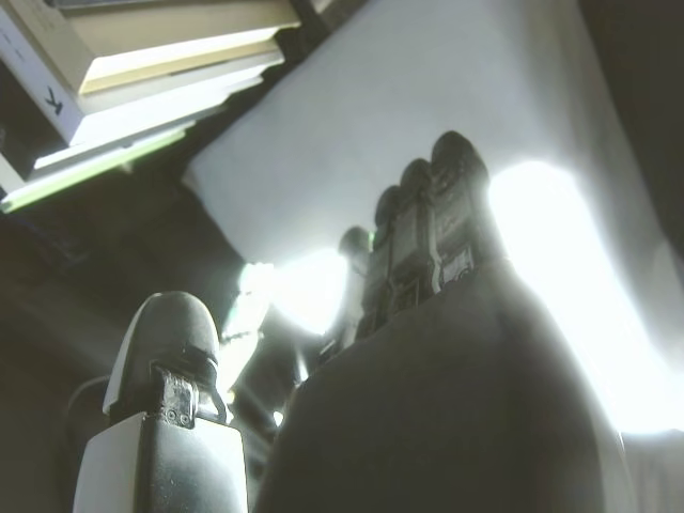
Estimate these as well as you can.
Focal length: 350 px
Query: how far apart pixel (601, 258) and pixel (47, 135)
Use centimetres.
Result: 45.5cm
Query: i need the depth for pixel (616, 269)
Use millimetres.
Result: 379mm
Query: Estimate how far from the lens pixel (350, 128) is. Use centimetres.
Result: 37.8cm
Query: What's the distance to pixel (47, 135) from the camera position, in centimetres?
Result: 17.8cm
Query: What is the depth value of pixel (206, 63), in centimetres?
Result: 21.7cm
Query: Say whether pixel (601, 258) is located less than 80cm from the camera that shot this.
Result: yes
